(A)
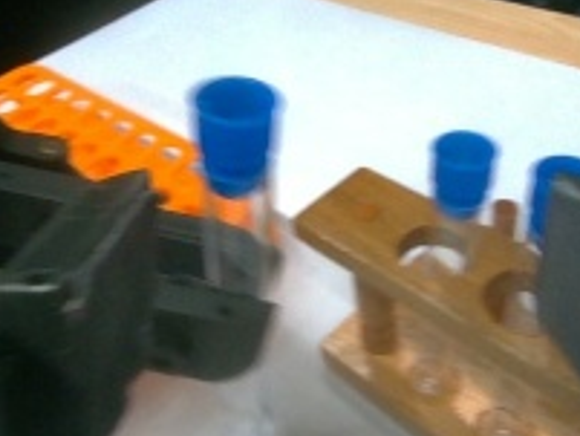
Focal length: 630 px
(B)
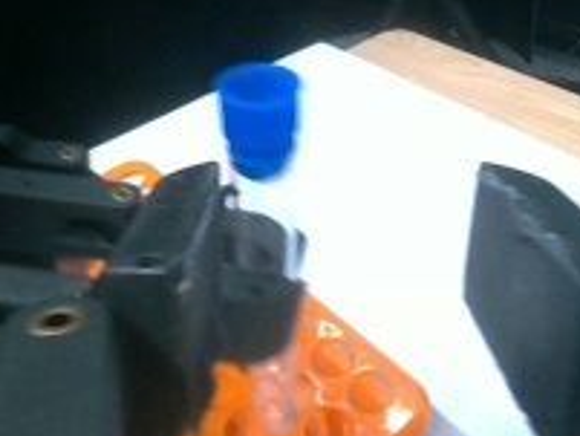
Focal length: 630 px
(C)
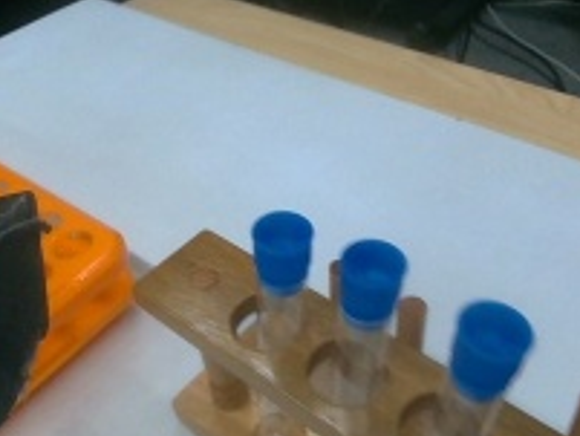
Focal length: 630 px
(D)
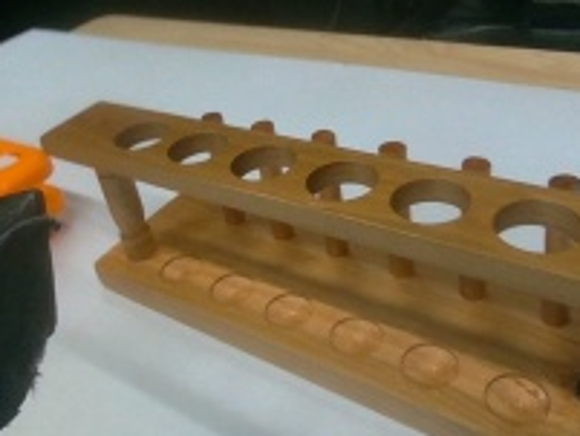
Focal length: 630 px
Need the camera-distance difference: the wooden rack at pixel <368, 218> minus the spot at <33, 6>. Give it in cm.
-122

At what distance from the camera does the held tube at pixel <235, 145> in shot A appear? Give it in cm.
11

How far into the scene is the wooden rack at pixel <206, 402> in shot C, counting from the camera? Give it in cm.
25

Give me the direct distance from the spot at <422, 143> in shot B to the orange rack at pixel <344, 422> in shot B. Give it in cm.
26

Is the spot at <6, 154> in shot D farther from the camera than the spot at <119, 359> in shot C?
yes

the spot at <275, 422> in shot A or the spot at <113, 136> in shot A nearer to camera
spot at <275, 422> in shot A

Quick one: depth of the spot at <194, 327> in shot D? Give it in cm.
27

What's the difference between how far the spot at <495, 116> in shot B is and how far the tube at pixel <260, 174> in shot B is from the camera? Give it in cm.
37

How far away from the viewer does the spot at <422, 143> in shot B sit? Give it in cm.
45

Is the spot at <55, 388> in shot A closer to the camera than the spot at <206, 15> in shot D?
yes

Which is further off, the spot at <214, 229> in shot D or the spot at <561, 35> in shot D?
spot at <561, 35> in shot D

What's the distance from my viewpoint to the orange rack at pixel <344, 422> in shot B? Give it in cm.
24

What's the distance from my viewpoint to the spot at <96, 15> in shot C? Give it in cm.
58

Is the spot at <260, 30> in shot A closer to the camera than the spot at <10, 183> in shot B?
no

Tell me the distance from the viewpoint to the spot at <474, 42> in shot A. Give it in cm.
44

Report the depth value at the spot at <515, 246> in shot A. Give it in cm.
18

